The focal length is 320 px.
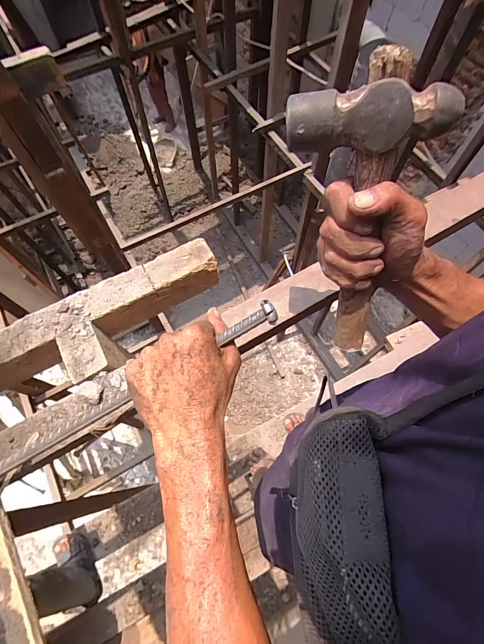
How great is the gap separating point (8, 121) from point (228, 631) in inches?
32.88

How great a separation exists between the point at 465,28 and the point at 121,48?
6.017 feet

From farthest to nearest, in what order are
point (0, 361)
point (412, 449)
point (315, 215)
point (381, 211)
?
point (315, 215)
point (0, 361)
point (381, 211)
point (412, 449)

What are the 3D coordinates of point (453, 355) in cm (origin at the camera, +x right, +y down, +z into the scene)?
(17.9, 2.8, 26.7)

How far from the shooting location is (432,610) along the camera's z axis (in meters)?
0.160

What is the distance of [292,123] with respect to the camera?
229 millimetres

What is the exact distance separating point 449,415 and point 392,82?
0.740 feet

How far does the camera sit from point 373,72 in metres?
0.215

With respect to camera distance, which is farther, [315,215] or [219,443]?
[315,215]

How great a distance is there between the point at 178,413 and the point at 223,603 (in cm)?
12.9

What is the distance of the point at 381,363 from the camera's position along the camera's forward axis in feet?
5.037

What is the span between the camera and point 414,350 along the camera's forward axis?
1498mm

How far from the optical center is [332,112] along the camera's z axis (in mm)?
223

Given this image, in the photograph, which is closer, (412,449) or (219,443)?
(412,449)

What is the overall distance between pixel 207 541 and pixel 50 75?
830 mm

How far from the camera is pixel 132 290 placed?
16.39 inches

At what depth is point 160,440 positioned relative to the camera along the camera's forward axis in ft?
0.854

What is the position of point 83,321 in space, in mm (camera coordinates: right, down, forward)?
(-200, -1, 397)

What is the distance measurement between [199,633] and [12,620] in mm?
210

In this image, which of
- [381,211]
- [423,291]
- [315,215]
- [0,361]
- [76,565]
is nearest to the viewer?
[381,211]

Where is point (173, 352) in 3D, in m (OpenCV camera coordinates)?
(-0.057, 0.025, 0.262)

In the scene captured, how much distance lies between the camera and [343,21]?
69.41 inches

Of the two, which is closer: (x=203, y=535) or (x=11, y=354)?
(x=203, y=535)
